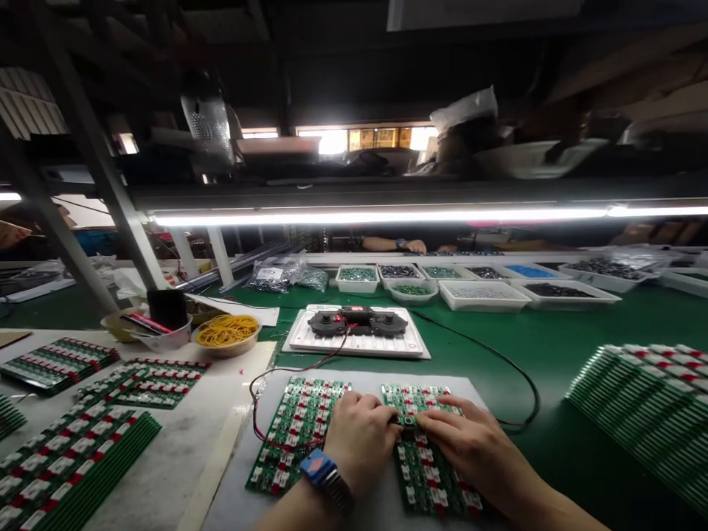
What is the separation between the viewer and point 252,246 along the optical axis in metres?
1.402

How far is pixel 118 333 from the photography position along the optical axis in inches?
18.07

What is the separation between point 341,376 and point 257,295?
48.3 cm

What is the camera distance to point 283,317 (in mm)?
625

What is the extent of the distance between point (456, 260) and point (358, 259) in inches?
16.45

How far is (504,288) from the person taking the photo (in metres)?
0.750

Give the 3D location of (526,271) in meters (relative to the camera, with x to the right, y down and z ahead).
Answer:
(0.624, 0.031, 0.944)

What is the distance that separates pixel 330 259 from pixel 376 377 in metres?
0.802

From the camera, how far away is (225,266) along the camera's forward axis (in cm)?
80.2

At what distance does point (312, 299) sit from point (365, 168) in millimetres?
516

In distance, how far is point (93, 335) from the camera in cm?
50.4

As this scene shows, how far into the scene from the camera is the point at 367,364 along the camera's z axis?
459mm

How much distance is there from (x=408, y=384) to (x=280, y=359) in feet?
0.817

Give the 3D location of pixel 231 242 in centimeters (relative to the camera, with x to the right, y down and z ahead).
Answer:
(-78.8, -20.1, 140.8)

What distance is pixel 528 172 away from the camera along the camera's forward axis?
438 mm

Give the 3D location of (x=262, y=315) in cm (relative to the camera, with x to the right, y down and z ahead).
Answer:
(-25.8, 18.6, 62.0)

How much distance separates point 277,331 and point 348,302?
25.8 centimetres

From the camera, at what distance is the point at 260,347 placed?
49.1 cm
